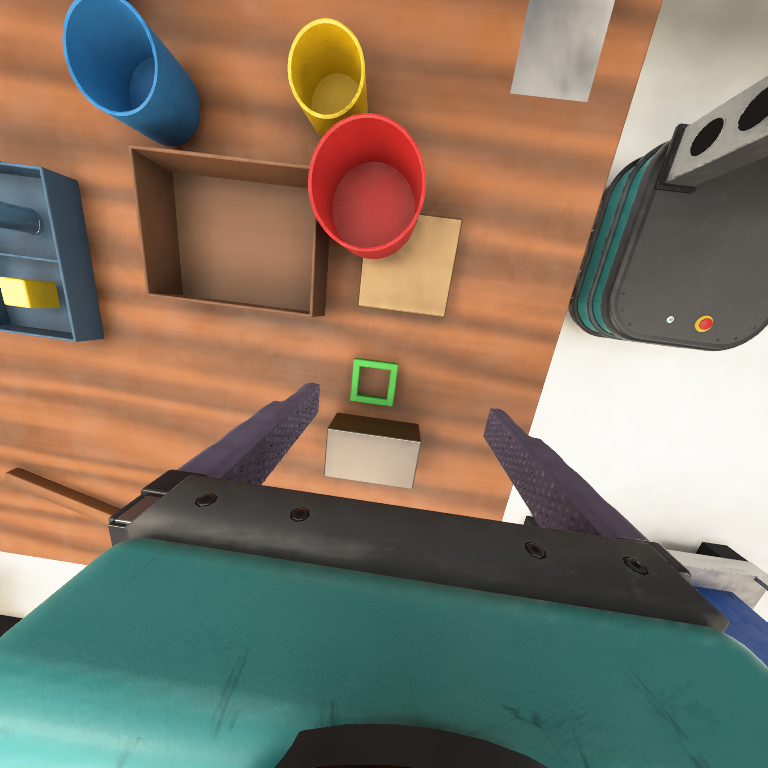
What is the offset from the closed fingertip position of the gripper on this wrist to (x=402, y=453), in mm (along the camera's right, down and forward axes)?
(6, 53, 77)

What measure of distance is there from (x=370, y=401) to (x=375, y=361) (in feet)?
0.153

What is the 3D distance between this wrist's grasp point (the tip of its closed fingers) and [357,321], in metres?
0.131

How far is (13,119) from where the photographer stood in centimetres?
26.0

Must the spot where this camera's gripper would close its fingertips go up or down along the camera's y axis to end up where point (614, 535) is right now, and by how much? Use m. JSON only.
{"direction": "down", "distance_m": 0.030}

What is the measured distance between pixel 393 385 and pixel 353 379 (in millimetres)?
45

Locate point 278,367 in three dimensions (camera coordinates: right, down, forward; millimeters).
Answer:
(-123, -19, 313)

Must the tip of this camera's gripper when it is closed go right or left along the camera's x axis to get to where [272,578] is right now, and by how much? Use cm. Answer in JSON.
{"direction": "left", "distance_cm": 3.5}

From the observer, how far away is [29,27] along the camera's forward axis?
0.787 feet

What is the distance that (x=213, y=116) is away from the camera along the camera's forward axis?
25.0cm

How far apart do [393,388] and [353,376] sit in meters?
0.047

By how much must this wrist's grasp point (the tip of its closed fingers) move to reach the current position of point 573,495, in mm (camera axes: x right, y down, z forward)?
(62, 25, -98)

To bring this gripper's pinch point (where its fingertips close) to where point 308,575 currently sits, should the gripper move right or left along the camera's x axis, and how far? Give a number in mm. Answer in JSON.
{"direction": "left", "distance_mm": 29}

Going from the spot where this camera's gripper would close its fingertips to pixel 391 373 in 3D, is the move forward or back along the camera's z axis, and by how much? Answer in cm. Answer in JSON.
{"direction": "forward", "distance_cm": 9.0}

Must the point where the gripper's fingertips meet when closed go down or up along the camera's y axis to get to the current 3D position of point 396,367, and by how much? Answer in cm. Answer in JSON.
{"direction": "up", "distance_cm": 3.8}

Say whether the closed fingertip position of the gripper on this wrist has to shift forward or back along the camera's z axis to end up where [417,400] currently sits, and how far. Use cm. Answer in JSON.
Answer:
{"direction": "forward", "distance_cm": 10.7}

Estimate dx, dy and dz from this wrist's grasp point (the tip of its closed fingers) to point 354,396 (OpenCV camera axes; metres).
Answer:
(-0.048, -0.006, 0.100)

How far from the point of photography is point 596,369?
1123 mm

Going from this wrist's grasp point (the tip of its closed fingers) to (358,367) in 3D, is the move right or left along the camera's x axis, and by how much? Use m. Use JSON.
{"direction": "left", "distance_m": 0.042}

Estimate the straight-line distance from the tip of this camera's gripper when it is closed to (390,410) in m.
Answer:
0.114
